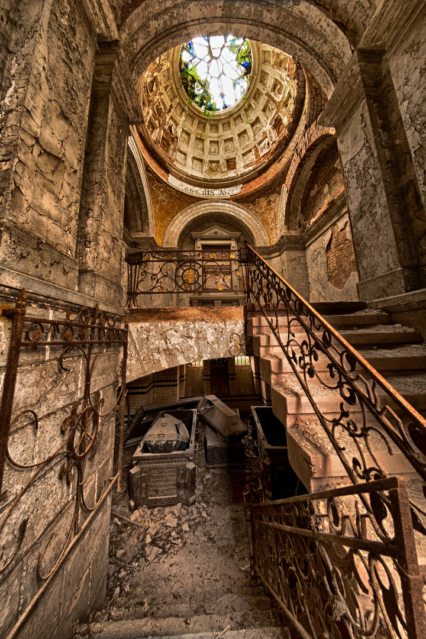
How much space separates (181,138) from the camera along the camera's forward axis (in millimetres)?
10148

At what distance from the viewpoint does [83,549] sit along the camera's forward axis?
87.0 inches

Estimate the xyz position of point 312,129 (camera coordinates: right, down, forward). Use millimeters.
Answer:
(3151, -6029, 7293)

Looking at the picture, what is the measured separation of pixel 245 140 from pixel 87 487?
43.3ft

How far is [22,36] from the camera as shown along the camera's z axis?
1867 millimetres

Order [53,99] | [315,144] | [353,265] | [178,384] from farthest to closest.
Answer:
[178,384], [315,144], [353,265], [53,99]

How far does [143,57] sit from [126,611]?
7931 millimetres

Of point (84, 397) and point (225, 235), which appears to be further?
point (225, 235)

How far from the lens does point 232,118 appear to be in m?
10.8

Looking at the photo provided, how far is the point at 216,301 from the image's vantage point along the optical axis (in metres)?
9.96

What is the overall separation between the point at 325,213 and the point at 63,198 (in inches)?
291

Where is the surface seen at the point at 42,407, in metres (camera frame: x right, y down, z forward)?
(-1.27, 0.65, 1.70)

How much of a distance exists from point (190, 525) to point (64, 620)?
2.41 m

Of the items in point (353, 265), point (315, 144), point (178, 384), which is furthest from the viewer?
point (178, 384)

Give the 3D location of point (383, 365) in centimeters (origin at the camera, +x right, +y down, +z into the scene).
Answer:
(180, 48, 242)

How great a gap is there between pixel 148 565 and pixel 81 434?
2606mm

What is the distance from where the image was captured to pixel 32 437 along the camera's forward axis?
63.2 inches

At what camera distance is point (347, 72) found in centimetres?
378

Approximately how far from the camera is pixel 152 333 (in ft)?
11.5

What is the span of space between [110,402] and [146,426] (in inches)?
162

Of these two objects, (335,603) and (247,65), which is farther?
(247,65)

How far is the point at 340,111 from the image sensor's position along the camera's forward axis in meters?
4.07

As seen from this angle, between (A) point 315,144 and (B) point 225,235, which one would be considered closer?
(A) point 315,144
